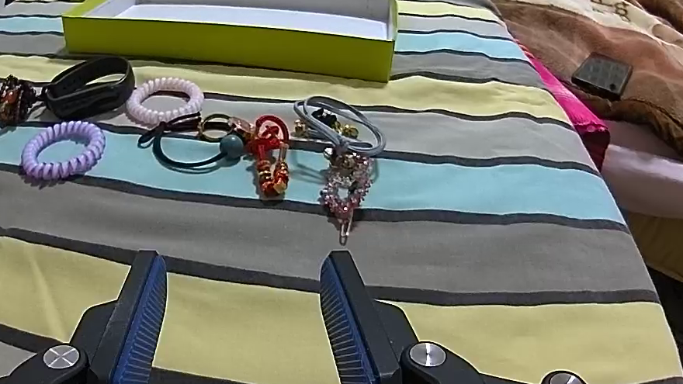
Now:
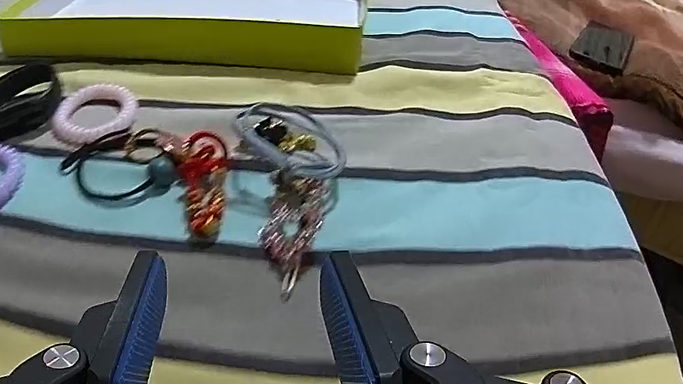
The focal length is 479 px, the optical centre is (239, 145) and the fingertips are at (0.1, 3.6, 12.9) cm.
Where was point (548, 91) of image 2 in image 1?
[549, 103]
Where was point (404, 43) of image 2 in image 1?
[427, 59]
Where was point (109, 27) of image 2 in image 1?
[170, 30]
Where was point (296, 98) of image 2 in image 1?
[339, 96]
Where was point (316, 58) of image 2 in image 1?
[353, 67]
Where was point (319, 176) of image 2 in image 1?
[366, 153]
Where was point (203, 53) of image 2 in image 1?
[255, 58]
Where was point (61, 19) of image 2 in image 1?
[126, 20]
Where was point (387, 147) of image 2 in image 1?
[416, 138]
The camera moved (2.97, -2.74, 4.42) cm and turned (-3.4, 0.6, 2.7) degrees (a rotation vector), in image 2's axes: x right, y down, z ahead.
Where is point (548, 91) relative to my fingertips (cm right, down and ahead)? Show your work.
Match in image 1: (549, 103)
Lens distortion: too large to triangulate
Depth ≈ 26.5 cm
Right of the camera ≈ 20.2 cm
Down from the camera ≈ -3.5 cm
From the fingertips = (right, down, depth) − fingertips = (20.2, -3.5, 26.5) − (0.1, 3.6, 12.9) = (20.1, -7.1, 13.6) cm
Would closing now pinch that exact spot? no
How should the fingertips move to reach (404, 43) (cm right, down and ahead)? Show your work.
Match in image 1: (427, 59)
Lens distortion: too large to triangulate
Depth ≈ 31.9 cm
Right of the camera ≈ 11.6 cm
Down from the camera ≈ -7.2 cm
From the fingertips = (right, down, depth) − fingertips = (11.6, -7.2, 31.9) − (0.1, 3.6, 12.9) = (11.5, -10.8, 19.0) cm
Would closing now pinch that exact spot? no
